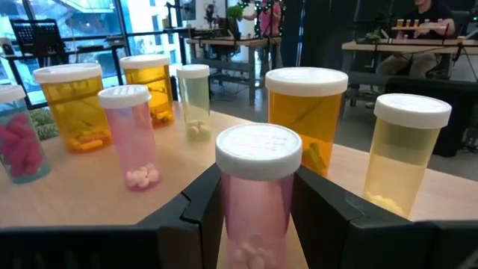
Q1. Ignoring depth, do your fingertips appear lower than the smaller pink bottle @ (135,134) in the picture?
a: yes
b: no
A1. a

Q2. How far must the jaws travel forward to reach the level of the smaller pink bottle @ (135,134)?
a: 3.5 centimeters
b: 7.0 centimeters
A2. a

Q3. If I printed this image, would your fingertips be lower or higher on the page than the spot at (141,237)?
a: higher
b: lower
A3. a

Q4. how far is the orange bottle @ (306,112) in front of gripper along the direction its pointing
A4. 2.8 centimeters.

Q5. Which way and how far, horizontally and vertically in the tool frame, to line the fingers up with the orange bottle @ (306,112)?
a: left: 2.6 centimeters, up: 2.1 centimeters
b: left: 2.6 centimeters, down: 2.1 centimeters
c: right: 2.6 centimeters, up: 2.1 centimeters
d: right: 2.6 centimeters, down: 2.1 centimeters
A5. c

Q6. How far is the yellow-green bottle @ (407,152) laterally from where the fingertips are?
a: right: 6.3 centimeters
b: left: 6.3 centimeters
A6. a

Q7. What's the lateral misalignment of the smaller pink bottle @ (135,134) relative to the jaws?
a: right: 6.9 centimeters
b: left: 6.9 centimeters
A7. b

